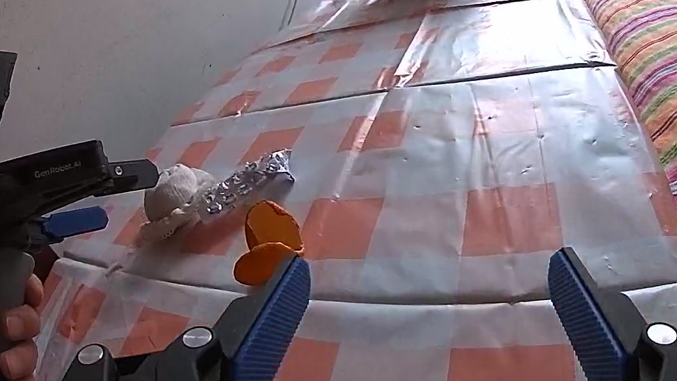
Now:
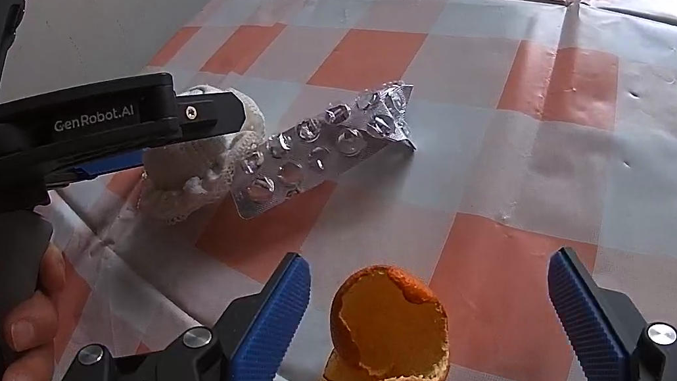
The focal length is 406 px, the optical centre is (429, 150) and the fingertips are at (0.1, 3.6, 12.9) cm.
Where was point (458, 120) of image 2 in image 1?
[318, 162]
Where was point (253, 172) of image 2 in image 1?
[209, 201]
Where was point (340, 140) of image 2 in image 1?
[253, 179]
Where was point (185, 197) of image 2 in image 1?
[172, 219]
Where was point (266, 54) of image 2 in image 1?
[211, 155]
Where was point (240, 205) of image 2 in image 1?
[204, 218]
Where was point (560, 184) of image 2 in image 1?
[367, 176]
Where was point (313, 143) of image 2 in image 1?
[240, 183]
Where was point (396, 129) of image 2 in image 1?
[281, 168]
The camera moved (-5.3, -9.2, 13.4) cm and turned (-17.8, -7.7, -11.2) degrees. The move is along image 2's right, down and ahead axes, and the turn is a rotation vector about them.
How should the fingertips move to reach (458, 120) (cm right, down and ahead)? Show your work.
Same point in image 1: (318, 162)
Lens distortion: small
Corrected for the turn = (318, 162) rotated by (17.8, 7.7, 11.2) degrees = (384, 17)
Shift in y = 17 - 120 = -103 px
Pixels from centre = 17 - 150 = -133 px
Depth = (focal length · move down - pixels from centre · move ahead) / shift = (406 · (-9.2) - (-133) · 13.4) / (-103) = (-3735.2 - (-1782.2)) / (-103) = -1953 / (-103) = 19.0 cm
Right of the camera = (x - centre x) · depth / focal length = (458 - 429) · 19.0 / 406 = 1.4 cm
Down from the camera = (y - centre y) · depth / focal length = (120 - 150) · 19.0 / 406 = -1.4 cm
From the fingertips = (right, down, depth) - fingertips = (1.4, -1.4, 19.0) - (0.1, 3.6, 12.9) = (1.3, -5.0, 6.1) cm
Is that point where the fingertips would close? no
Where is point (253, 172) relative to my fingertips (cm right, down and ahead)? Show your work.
Same point in image 1: (209, 201)
Lens distortion: large, but it mostly cancels out here
Corrected for the turn = (209, 201) rotated by (17.8, 7.7, 11.2) degrees = (278, 38)
Shift in y = 38 - 172 = -134 px
Pixels from centre = 38 - 150 = -112 px
Depth = (focal length · move down - pixels from centre · move ahead) / shift = (406 · (-9.2) - (-112) · 13.4) / (-134) = (-3735.2 - (-1500.8)) / (-134) = -2234.4 / (-134) = 16.7 cm
Right of the camera ≈ -7.8 cm
Down from the camera ≈ 1.0 cm
From the fingertips = (right, down, depth) - fingertips = (-7.8, 1.0, 16.7) - (0.1, 3.6, 12.9) = (-7.9, -2.6, 3.8) cm
Is that point where the fingertips would close? no
